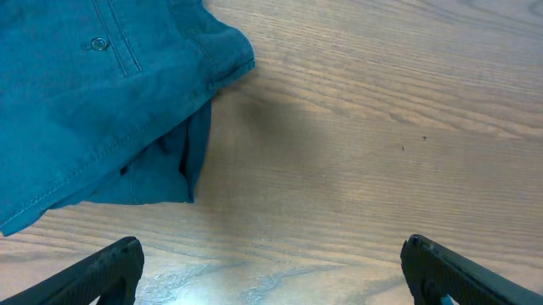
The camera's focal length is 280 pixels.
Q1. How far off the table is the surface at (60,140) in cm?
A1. 9.2 cm

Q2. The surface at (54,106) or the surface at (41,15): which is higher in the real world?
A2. the surface at (54,106)

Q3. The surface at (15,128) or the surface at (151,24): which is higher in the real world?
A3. the surface at (15,128)

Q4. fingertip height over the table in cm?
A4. 20.5 cm

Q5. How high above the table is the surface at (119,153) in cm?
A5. 7.1 cm

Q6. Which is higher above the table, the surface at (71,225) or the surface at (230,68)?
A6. the surface at (230,68)

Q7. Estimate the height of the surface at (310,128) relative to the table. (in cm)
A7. 0.0 cm

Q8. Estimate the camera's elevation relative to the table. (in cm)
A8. 30.5 cm

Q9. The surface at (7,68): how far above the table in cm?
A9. 7.8 cm

